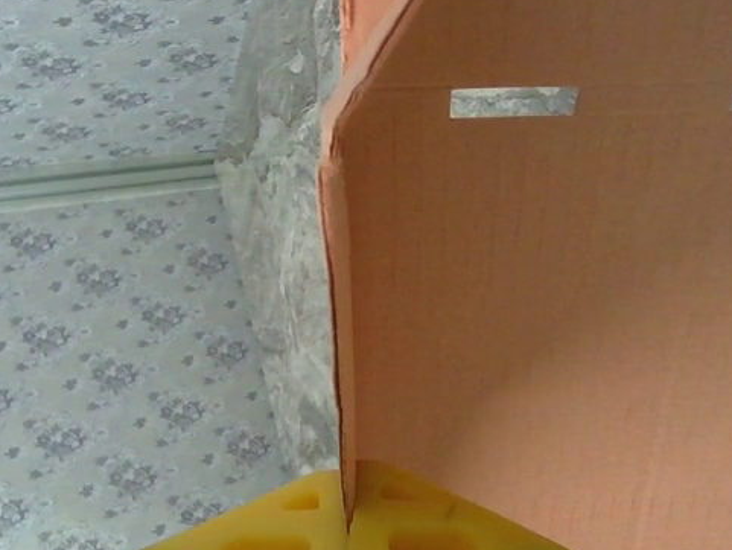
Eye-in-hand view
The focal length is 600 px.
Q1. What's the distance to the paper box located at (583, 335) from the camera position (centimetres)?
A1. 11.0 cm

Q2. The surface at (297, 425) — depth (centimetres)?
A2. 56.9 cm

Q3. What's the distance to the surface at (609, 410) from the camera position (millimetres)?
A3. 116 mm

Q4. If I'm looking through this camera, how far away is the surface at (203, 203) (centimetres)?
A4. 76.3 cm

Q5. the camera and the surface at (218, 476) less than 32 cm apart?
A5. no

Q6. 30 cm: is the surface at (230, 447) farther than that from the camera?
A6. yes

